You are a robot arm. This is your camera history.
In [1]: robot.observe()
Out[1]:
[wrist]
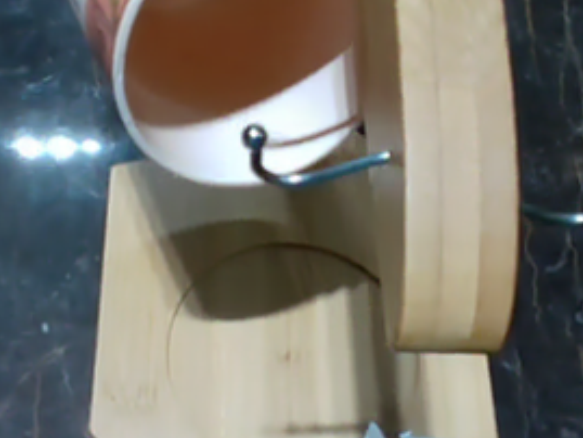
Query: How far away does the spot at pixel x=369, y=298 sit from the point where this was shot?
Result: The depth of the spot at pixel x=369, y=298 is 39.2 cm.
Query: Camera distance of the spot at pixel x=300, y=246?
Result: The camera's distance to the spot at pixel x=300, y=246 comes out to 39.9 cm.
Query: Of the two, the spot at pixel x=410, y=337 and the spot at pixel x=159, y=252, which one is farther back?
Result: Comparing the spot at pixel x=159, y=252 and the spot at pixel x=410, y=337, the more distant object is the spot at pixel x=159, y=252.
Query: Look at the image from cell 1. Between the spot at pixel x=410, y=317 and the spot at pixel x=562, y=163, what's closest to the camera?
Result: Checking the spot at pixel x=410, y=317 against the spot at pixel x=562, y=163, the one with less depth is the spot at pixel x=410, y=317.
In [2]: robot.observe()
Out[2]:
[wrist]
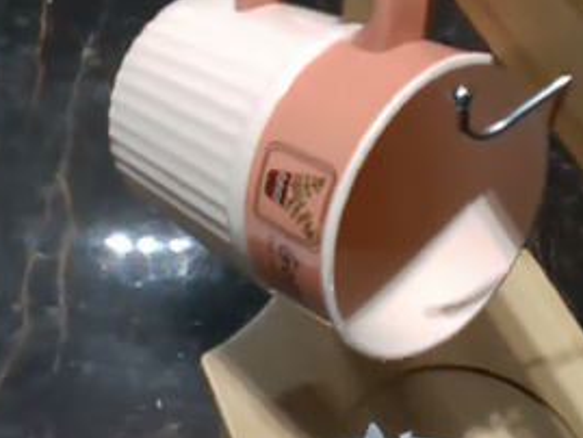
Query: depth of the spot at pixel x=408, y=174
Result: The distance from the camera to the spot at pixel x=408, y=174 is 30.7 cm.
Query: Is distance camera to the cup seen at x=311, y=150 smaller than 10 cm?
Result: Nope.
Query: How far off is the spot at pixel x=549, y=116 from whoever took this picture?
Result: The photo places the spot at pixel x=549, y=116 at a depth of 22.8 cm.
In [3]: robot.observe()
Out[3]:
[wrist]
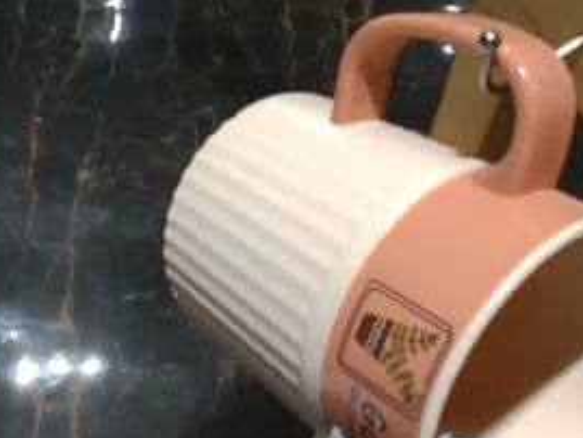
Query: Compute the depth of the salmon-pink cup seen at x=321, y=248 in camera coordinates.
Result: The z-distance from the camera to the salmon-pink cup seen at x=321, y=248 is 20.4 cm.
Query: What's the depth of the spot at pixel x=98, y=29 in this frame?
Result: The spot at pixel x=98, y=29 lies at roughly 52.8 cm from the camera.
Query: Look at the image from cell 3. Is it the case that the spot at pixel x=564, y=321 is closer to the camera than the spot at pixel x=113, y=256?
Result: Yep.
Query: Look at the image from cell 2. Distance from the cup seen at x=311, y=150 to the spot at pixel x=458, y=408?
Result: The actual distance between the spot at pixel x=458, y=408 and the cup seen at x=311, y=150 is close to 18.3 cm.
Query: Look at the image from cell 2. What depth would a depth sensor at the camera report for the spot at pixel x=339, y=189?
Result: Along the camera's viewing axis, the spot at pixel x=339, y=189 is 22.8 cm out.
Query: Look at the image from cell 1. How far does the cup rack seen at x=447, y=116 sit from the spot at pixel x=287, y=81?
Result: The actual distance between the spot at pixel x=287, y=81 and the cup rack seen at x=447, y=116 is close to 13.6 cm.
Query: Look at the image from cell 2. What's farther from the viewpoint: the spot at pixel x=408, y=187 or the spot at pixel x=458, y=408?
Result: Of the two, the spot at pixel x=408, y=187 and the spot at pixel x=458, y=408, the farther is the spot at pixel x=458, y=408.
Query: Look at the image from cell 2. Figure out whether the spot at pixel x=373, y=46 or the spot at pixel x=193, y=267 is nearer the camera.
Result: Of the spot at pixel x=193, y=267 and the spot at pixel x=373, y=46, the camera is closer to the spot at pixel x=373, y=46.
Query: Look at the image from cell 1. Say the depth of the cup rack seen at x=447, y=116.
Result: Looking through the camera, the cup rack seen at x=447, y=116 is about 17.6 cm away.
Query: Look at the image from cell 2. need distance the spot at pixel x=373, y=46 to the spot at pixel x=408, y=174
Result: The straight-line distance between the spot at pixel x=373, y=46 and the spot at pixel x=408, y=174 is 6.9 cm.
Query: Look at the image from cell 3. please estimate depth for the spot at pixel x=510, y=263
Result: The spot at pixel x=510, y=263 appears at a camera distance of 18.6 cm.
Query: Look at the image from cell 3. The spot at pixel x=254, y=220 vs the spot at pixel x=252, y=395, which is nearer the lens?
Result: Of the two, the spot at pixel x=254, y=220 and the spot at pixel x=252, y=395, the one nearest the camera is the spot at pixel x=254, y=220.
